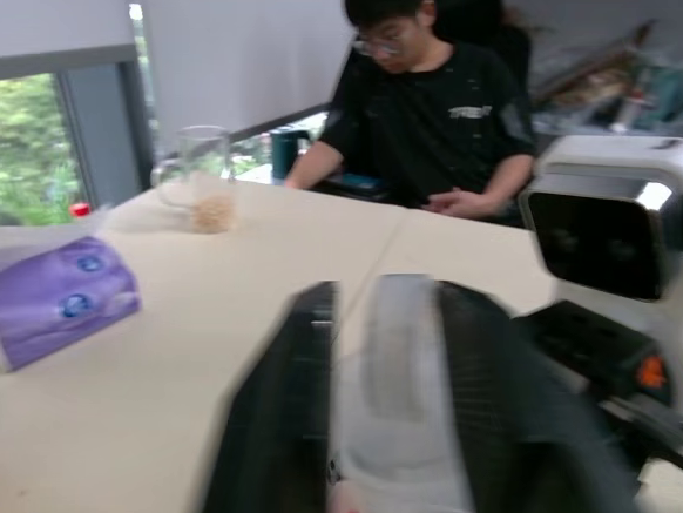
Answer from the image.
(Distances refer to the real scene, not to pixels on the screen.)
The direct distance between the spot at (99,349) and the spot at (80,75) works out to 29.2 in.
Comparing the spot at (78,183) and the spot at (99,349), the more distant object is the spot at (78,183).
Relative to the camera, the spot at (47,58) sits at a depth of 29.2 in.
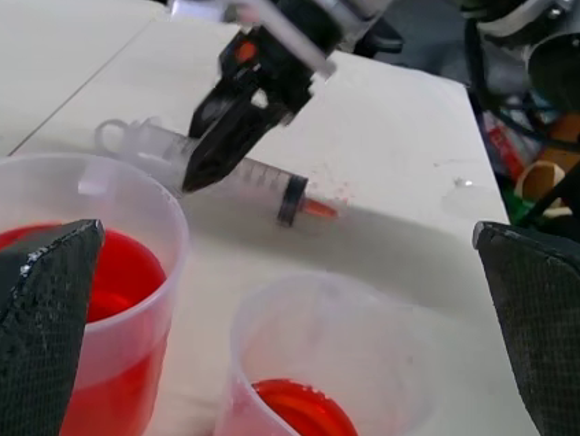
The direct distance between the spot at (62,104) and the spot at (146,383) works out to 11.9 in.
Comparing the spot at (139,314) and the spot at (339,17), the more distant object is the spot at (339,17).
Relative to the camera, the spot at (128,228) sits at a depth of 8.8 in.
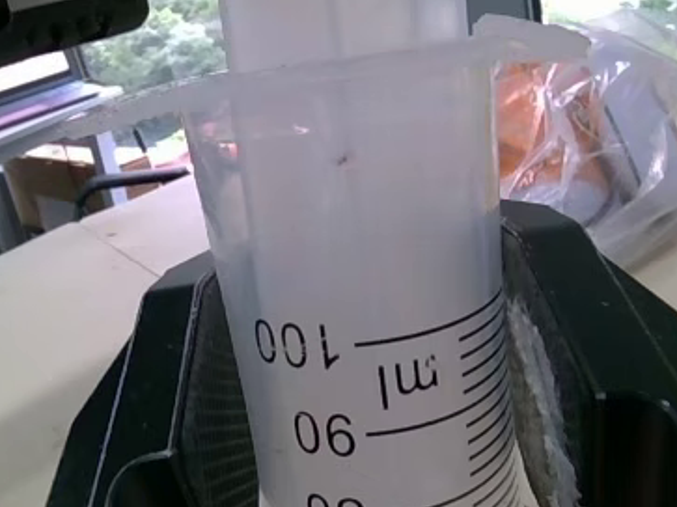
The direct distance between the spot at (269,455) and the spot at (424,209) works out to 1.3 in.
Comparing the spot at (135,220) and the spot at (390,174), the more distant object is the spot at (135,220).
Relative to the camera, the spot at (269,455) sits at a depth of 3.3 in.
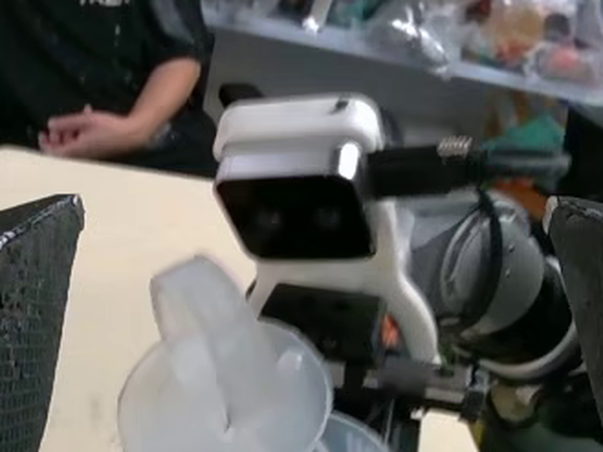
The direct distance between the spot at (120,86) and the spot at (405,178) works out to 37.4 in.
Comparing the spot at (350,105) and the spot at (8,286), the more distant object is the spot at (350,105).
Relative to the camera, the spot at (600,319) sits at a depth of 3.7 in.
